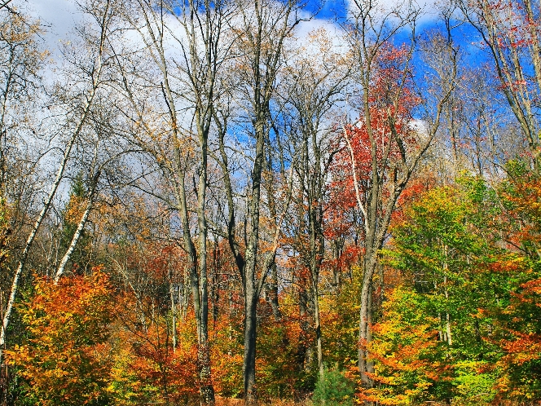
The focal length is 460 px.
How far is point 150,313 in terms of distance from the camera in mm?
17658

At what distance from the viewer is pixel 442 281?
17122 millimetres

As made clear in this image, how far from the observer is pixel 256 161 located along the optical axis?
1513cm

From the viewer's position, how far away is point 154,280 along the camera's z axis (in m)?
26.3

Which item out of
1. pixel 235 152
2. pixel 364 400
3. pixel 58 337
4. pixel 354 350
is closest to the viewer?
pixel 58 337

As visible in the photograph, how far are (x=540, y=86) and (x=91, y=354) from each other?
1669 centimetres

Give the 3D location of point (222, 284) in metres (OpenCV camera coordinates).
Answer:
(-2.49, 4.26, 23.73)

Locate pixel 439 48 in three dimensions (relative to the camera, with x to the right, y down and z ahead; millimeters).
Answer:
(6932, -6349, 19020)

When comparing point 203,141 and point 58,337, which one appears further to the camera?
point 203,141

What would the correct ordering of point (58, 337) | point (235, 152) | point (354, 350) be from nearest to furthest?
point (58, 337), point (235, 152), point (354, 350)

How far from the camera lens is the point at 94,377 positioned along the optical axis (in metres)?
11.3

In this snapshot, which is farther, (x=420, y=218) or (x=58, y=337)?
(x=420, y=218)

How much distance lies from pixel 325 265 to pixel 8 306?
615 inches

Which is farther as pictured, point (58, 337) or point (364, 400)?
point (364, 400)

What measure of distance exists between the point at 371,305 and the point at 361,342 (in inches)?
49.0

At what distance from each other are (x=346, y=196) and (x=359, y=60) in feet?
31.0

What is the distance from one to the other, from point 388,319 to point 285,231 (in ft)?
19.3

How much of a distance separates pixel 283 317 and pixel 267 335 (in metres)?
1.40

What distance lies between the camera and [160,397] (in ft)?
49.4

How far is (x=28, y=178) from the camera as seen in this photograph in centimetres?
1342

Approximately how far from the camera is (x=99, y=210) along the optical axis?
594 inches

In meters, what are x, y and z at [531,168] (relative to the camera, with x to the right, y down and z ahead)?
(10.35, -1.38, 18.61)

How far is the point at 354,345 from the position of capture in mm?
18303
